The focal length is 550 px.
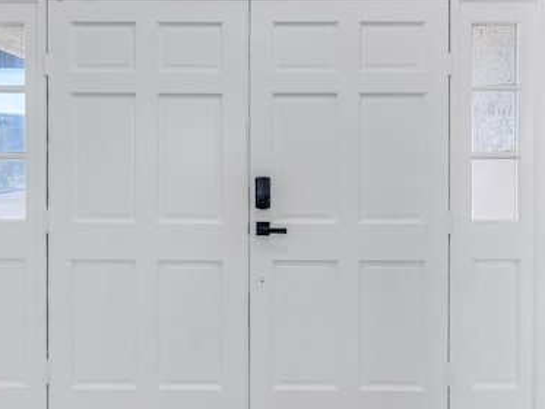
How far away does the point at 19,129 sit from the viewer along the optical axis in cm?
255

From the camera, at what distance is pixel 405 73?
8.44 ft

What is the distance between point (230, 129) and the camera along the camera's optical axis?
256 centimetres

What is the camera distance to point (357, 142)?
2.59 metres

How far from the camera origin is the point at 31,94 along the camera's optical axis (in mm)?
2511

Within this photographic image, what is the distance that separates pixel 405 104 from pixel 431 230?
1.98 feet

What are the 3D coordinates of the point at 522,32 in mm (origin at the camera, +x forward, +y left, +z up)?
(2598, -1175, 812)

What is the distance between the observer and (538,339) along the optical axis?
8.77 feet

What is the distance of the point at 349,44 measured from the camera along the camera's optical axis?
8.36 feet

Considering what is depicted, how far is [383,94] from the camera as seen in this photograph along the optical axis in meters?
2.58

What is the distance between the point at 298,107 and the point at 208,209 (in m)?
0.65

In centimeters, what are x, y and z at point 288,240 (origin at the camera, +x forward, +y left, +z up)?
(262, -7, -17)

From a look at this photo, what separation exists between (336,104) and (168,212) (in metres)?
0.95

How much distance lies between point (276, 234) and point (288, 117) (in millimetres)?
558

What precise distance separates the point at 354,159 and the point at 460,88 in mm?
601

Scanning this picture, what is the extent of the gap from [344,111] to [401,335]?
1.09 m

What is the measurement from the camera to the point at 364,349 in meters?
2.67

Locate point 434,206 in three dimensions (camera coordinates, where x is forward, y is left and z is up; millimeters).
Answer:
(2621, -759, -6)
